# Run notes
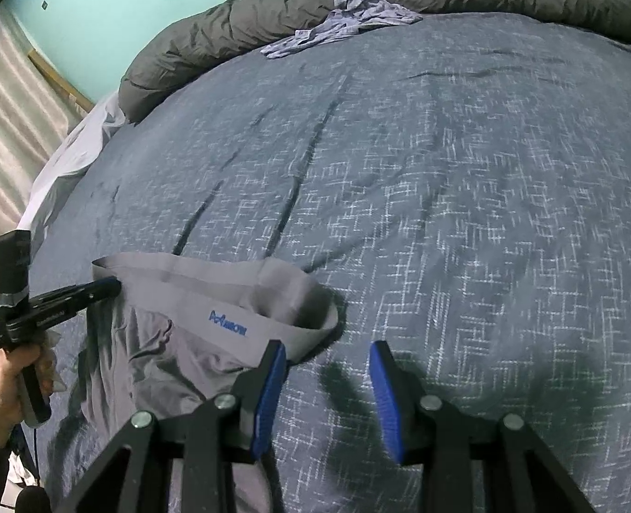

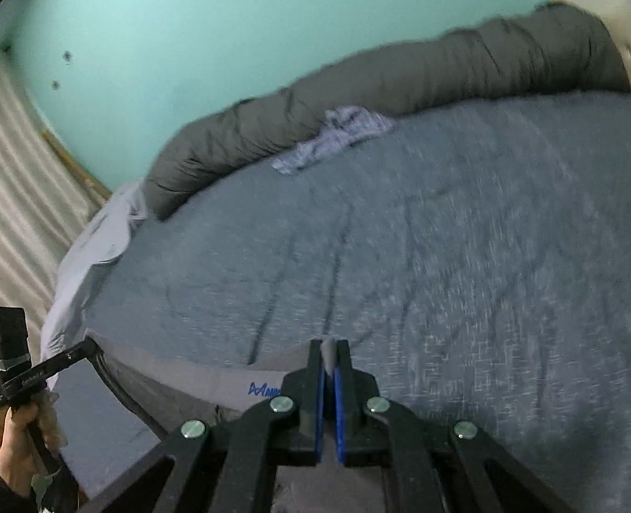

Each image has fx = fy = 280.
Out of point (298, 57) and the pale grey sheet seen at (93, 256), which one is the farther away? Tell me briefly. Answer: Farther: the pale grey sheet seen at (93, 256)
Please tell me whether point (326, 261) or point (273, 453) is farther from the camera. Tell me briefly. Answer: Looks like point (326, 261).
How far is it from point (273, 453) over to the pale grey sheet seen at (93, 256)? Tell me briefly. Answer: Best guess: 142.7 cm.
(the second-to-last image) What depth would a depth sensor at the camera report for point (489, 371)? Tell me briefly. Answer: It's roughly 11.3 cm from the lens.
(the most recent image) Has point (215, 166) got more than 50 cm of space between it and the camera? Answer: Yes.
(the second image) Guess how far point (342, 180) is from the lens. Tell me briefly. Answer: Point (342, 180) sits about 59.7 cm away.
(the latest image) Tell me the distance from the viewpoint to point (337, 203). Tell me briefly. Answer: It's about 54.4 cm away.
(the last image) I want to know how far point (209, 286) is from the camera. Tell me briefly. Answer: 56.2 cm from the camera.
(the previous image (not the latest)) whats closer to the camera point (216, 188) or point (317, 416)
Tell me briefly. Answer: Point (317, 416) is closer.
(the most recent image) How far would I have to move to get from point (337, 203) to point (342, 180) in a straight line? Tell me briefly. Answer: The distance is about 8.4 cm.
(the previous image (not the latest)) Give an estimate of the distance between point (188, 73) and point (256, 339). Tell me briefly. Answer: Approximately 87.9 cm.
